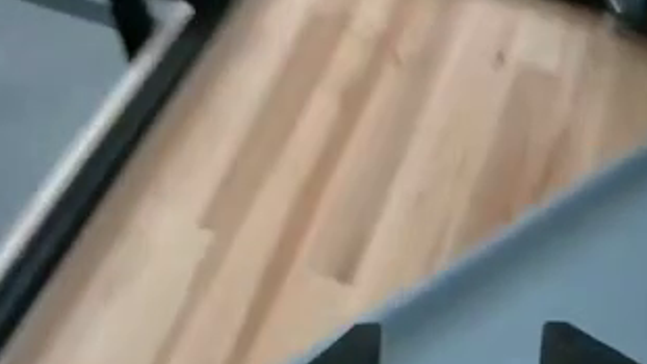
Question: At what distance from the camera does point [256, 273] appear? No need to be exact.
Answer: It's about 46 cm away.

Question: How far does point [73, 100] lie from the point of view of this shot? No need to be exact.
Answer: About 167 cm from the camera.

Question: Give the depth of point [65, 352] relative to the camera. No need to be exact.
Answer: Around 43 cm.

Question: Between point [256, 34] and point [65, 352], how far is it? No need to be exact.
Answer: The distance is about 29 cm.

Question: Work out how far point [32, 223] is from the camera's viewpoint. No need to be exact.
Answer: That's 46 cm.

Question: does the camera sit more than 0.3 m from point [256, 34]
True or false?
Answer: True.

